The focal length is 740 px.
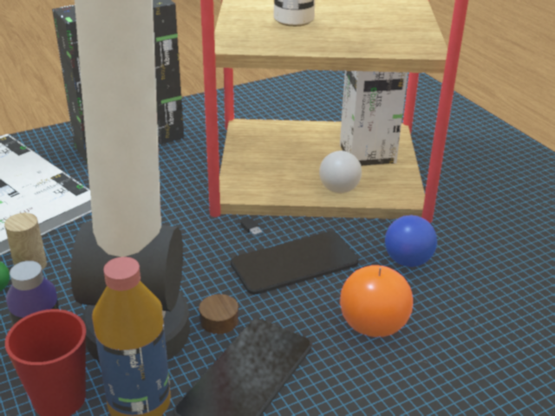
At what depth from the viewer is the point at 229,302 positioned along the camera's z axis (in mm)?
828

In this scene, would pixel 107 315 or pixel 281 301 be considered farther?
pixel 281 301

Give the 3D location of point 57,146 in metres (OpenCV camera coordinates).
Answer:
(-0.338, -0.094, 1.145)

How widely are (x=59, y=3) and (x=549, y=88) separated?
2529 millimetres

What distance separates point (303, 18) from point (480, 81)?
2.49 meters

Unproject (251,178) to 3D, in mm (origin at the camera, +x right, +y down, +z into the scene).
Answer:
(-37, -42, 1048)

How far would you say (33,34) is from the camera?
3629mm

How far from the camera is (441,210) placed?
1020 millimetres

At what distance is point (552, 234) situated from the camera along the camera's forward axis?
0.98 metres

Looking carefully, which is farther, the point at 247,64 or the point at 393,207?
the point at 393,207

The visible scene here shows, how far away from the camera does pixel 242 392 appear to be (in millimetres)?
739

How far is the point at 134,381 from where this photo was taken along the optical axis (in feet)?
2.23

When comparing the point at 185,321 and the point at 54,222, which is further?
the point at 54,222

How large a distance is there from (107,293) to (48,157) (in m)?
0.53

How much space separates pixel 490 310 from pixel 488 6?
353.8 centimetres

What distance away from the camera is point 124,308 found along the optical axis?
64.4 centimetres

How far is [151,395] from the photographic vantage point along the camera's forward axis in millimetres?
699

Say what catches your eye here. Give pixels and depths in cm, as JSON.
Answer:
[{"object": "cylinder", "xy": [218, 314], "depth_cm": 81.3}]
